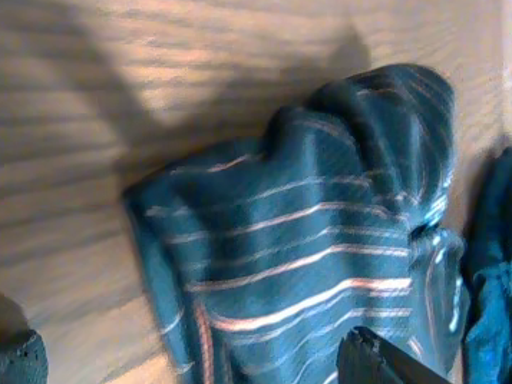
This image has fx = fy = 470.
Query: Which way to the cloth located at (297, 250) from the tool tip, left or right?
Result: right
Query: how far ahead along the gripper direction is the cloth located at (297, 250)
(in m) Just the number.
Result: 0.032
